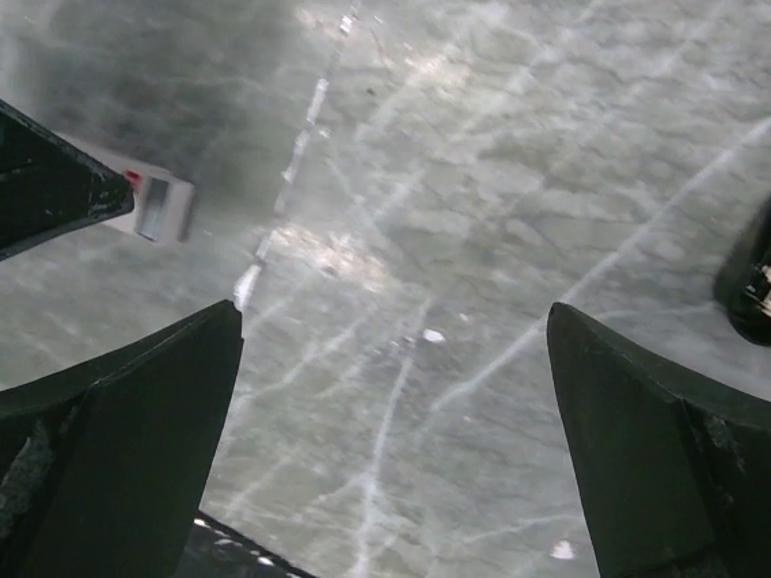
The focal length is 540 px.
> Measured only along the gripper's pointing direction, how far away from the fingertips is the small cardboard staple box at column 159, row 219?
7.8 cm
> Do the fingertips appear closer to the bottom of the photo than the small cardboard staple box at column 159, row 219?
yes
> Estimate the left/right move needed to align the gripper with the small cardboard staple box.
10.7 cm left
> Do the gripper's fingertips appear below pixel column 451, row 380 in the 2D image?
no
